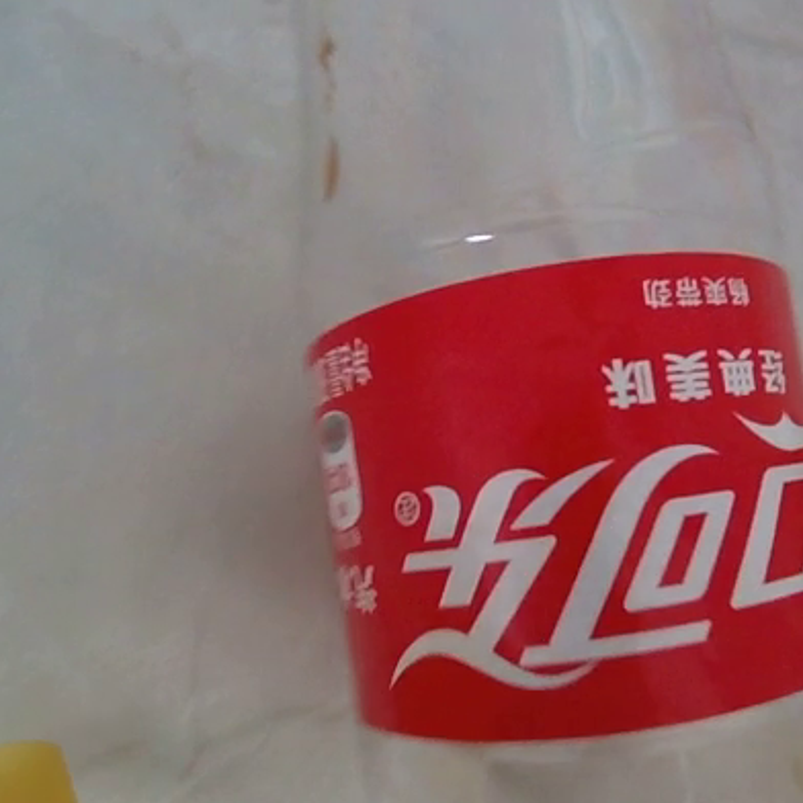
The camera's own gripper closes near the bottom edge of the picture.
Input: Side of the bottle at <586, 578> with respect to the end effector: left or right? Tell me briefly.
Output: The bottle at <586, 578> lies to the gripper's right.
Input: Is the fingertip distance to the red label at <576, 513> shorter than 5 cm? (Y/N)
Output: Y
